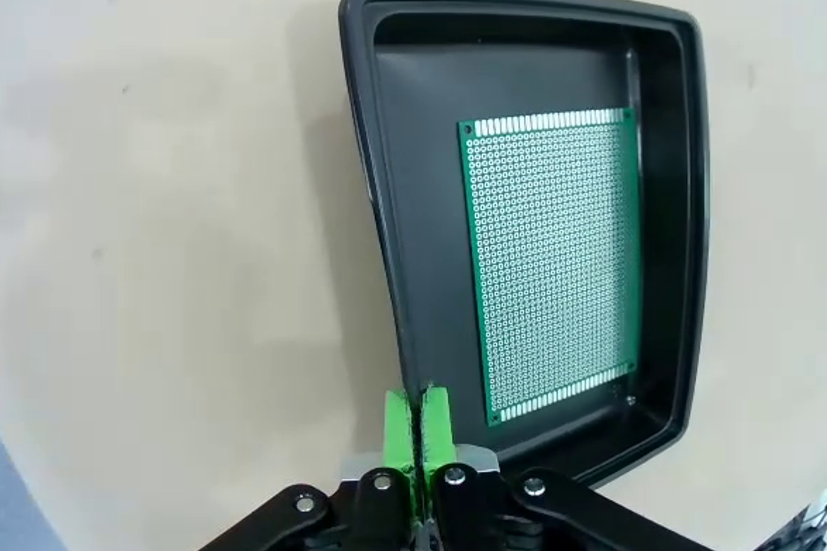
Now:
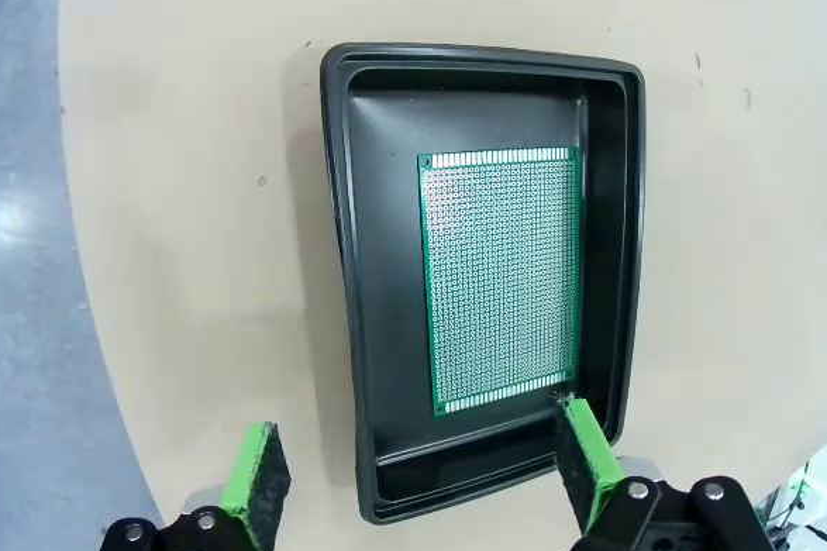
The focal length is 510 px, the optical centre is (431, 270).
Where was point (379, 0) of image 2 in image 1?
[206, 16]
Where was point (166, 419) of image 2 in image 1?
[59, 494]
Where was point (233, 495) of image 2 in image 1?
on the gripper
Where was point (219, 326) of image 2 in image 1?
[83, 408]
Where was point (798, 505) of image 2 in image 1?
out of view
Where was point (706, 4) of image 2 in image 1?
out of view
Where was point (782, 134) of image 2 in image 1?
[800, 117]
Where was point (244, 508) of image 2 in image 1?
on the gripper
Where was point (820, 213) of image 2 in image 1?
out of view
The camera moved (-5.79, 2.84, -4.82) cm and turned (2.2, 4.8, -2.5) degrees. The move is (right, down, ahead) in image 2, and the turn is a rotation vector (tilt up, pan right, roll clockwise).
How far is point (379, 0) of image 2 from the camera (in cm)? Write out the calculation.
Same point in image 1: (206, 16)
Lens distortion: too large to triangulate
Estimated depth ≈ 18.0 cm
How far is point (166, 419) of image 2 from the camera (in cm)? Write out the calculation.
Same point in image 1: (59, 494)
Lens distortion: too large to triangulate
Estimated depth ≈ 18.4 cm
